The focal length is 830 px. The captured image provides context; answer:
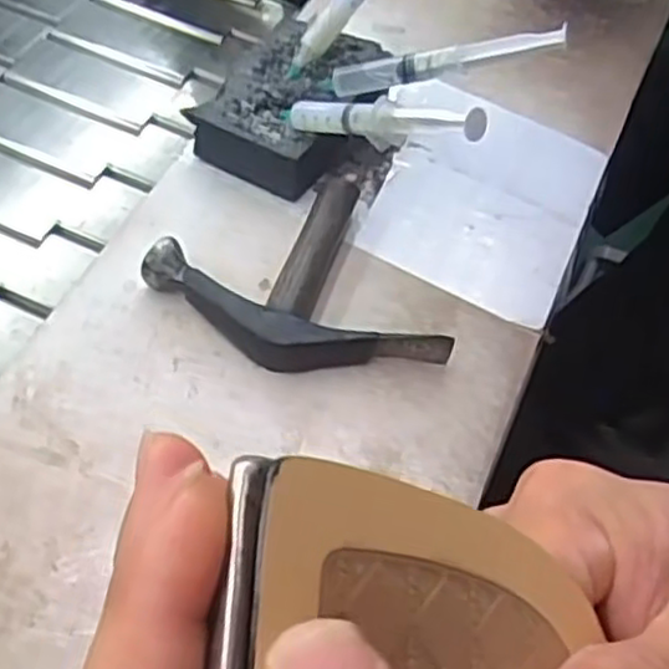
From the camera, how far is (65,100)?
0.65 meters

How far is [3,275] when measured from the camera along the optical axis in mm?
536

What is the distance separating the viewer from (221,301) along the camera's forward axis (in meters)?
0.45

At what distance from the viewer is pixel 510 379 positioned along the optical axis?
0.47m

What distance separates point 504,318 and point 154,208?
218 mm

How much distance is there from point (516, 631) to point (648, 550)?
4.7 cm

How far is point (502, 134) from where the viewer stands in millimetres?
583

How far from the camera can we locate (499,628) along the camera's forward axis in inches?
6.36

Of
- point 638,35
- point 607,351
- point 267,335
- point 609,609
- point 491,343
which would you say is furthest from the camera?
point 607,351

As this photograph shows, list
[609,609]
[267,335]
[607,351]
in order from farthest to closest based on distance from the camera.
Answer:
1. [607,351]
2. [267,335]
3. [609,609]

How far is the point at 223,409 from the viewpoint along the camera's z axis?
0.43 meters

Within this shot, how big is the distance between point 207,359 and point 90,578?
0.13 metres

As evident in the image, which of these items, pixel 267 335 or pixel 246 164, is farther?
pixel 246 164

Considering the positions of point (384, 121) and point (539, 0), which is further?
point (539, 0)

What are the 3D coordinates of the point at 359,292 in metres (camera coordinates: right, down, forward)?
(0.014, -0.023, 0.487)

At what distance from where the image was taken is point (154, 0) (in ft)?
2.36

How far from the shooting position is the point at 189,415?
42.9 cm

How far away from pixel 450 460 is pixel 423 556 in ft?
0.92

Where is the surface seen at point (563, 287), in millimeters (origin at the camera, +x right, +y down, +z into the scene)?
(138, -27, 518)

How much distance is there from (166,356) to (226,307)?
4.3 cm

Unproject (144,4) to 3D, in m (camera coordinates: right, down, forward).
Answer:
(-0.163, -0.280, 0.724)

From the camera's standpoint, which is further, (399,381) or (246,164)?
(246,164)

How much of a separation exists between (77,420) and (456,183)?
285mm
